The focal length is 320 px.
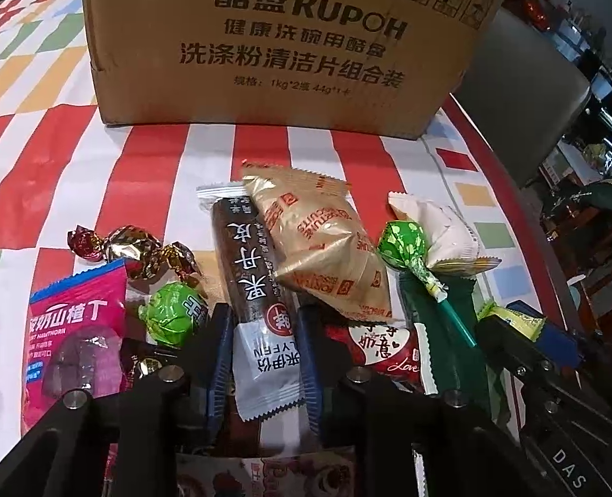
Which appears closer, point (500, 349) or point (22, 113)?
point (500, 349)

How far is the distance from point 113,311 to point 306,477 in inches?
3.42

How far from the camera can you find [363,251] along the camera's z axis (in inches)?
4.87

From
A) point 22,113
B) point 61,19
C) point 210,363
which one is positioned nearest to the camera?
point 210,363

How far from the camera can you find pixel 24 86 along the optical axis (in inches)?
6.49

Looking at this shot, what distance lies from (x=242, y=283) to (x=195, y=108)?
11.8 cm

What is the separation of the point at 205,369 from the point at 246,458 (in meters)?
0.034

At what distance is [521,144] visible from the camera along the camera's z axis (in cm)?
50.9

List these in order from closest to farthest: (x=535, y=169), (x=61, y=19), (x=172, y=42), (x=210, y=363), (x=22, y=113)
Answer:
1. (x=210, y=363)
2. (x=172, y=42)
3. (x=22, y=113)
4. (x=61, y=19)
5. (x=535, y=169)

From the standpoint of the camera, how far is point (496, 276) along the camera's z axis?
0.633ft

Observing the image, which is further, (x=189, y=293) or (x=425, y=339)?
(x=425, y=339)

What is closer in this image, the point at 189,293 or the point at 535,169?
the point at 189,293

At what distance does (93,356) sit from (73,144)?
140 millimetres

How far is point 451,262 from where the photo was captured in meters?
0.146

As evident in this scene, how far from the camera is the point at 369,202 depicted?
19.0 cm

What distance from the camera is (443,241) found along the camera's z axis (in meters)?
0.152

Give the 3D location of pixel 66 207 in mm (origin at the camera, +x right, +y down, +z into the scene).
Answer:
(-124, -20, 133)

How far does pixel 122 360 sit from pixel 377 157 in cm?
19.3

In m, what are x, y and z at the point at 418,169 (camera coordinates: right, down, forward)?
(0.083, -0.056, 0.221)

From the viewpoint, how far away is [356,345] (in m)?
0.122

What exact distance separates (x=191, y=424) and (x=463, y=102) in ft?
2.461

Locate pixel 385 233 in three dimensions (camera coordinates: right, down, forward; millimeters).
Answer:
(41, -7, 161)

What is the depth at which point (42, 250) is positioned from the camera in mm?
118
